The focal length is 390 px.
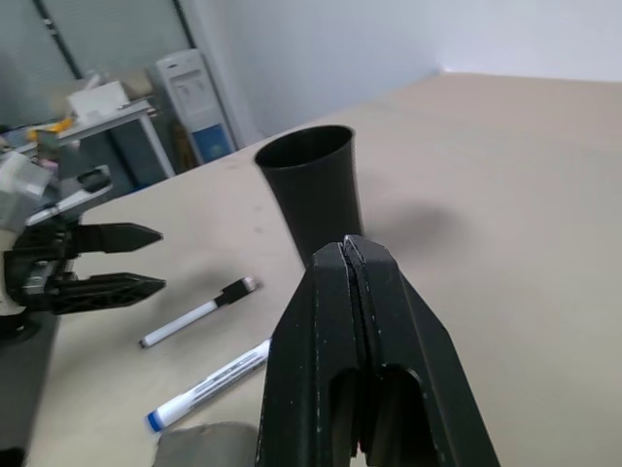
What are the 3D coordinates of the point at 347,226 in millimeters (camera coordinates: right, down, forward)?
(34, -5, 327)

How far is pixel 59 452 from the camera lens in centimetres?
26.2

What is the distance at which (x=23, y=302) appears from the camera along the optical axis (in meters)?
0.276

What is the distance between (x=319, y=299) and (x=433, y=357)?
0.069 feet

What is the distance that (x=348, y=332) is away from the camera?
6.2cm

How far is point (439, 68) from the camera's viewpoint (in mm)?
819

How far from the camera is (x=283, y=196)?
312mm

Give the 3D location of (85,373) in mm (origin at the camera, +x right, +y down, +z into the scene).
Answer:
(-188, 119, 323)

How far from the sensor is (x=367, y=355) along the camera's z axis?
2.38 inches

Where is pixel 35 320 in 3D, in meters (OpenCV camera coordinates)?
(-0.209, 0.068, 0.293)

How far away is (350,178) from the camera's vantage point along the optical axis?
311 millimetres

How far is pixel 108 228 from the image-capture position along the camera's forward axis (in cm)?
34.1

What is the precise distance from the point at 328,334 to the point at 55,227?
0.322 metres

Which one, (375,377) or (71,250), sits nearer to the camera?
(375,377)

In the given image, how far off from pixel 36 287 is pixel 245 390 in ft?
0.556

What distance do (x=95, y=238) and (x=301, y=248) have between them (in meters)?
0.182

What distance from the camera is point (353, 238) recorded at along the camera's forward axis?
89mm

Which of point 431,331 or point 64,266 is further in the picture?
point 64,266

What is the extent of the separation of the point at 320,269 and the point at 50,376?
1.203 ft

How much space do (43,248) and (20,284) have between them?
31mm
